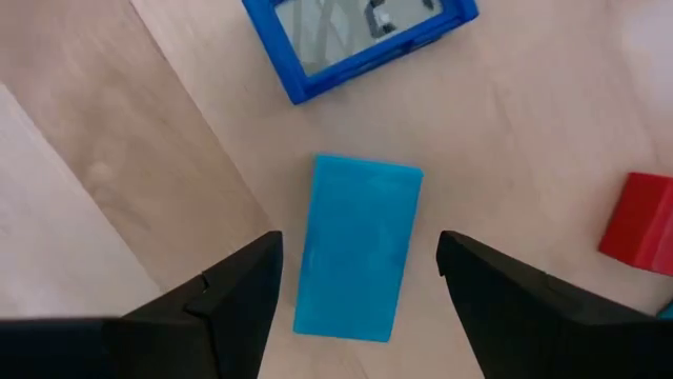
Query: Tell me the distance from the viewpoint to the light-blue flat block. I need it in centimeters. Don't use digits.
Result: Eleven centimetres.
